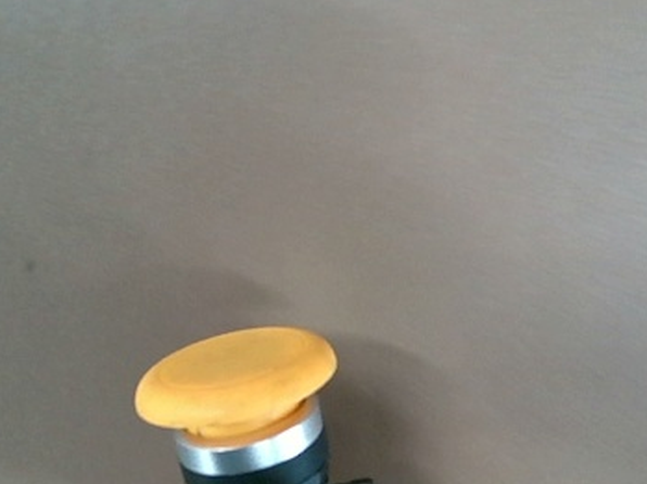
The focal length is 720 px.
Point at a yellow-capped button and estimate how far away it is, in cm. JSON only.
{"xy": [232, 388], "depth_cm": 12.7}
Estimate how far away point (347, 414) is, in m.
0.18
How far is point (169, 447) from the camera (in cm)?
18.4
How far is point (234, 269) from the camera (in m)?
0.17
